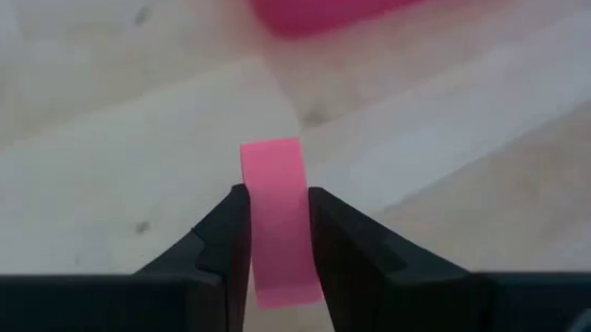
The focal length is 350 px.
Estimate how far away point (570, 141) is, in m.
0.167
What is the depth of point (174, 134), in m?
0.150
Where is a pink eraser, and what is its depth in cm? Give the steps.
Location: (285, 276)
Edge pixels: (268, 141), (290, 305)
Size in pixels = √((290 − 268)² + (305 − 141)²) = 165 px
Actual size ≈ 4.7 cm
Depth = focal length × actual size ÷ size in pixels = 350 × 4.7 ÷ 165 = 10.0 cm
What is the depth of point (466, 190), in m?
0.155
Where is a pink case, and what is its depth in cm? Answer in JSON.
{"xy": [297, 12], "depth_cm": 15.7}
